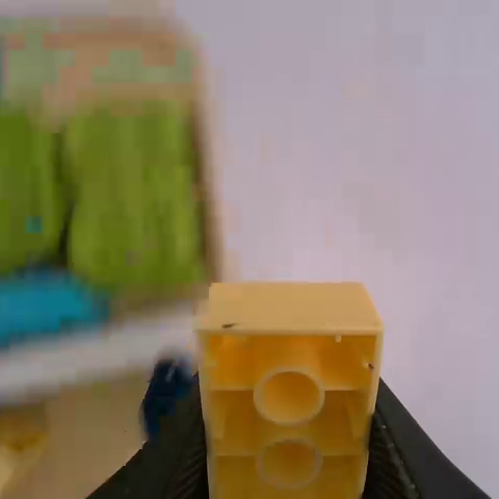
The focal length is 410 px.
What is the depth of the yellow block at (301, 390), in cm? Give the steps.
Real size ~ 3.2 cm
Opposite edges: (201, 390), (377, 390)
Size in pixels = 377 - 201 = 176 px
Distance = focal length * real size / size in pixels = 410 * 3.2 / 176 = 7.5 cm
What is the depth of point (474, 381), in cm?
22.5
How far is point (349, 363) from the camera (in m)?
0.075
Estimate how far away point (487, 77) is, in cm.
23.8
